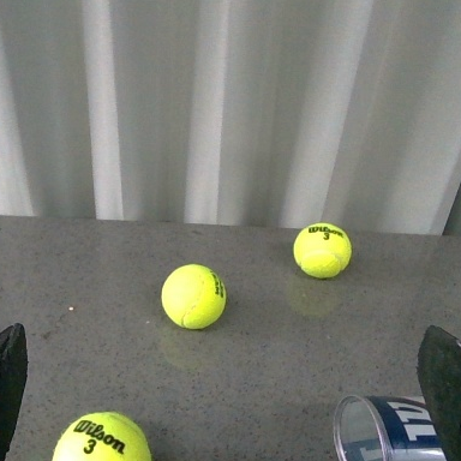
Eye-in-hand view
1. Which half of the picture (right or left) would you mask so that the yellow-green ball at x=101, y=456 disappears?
left
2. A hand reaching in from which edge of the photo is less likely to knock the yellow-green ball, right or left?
right
